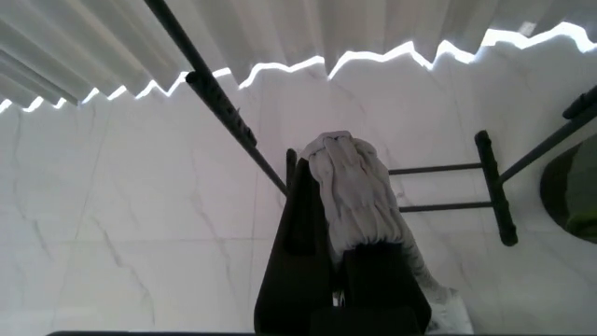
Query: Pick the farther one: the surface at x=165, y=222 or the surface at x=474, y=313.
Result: surface at x=165, y=222
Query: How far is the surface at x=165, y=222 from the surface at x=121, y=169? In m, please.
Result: 0.37
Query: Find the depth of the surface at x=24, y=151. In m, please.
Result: 1.53
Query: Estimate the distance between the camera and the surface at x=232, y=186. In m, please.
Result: 1.24
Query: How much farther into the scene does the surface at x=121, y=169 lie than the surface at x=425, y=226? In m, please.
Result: 0.33
